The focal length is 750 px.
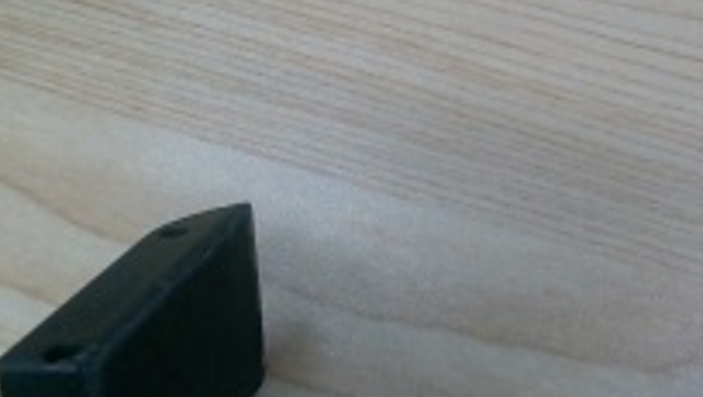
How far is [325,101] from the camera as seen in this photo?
0.124 m

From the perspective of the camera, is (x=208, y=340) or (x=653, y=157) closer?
(x=208, y=340)

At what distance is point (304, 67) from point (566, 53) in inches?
1.72

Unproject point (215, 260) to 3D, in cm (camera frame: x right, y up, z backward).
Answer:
(-1.4, -0.7, -8.2)

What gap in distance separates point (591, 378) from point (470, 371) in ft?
0.053

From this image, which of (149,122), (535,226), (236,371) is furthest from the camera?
(149,122)

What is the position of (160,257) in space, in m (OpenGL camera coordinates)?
(-0.019, -0.006, -0.080)

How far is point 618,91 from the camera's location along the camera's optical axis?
0.116 metres

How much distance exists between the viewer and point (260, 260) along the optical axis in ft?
0.369

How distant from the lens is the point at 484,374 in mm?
98

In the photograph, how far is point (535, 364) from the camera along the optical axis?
0.321ft

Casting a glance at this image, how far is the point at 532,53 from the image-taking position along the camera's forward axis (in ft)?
0.403

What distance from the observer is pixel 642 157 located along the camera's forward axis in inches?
4.33

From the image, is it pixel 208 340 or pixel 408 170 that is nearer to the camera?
pixel 208 340

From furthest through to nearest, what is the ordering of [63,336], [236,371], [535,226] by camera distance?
[535,226] > [236,371] > [63,336]

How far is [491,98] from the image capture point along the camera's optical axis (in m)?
0.120

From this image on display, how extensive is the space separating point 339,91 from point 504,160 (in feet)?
0.098

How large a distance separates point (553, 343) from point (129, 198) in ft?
0.221

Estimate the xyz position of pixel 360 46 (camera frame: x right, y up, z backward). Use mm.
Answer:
(2, 26, -129)

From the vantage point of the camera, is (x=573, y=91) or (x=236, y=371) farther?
(x=573, y=91)

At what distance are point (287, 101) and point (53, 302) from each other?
45 mm

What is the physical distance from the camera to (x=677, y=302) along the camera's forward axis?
98mm

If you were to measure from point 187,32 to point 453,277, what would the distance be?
0.065 meters
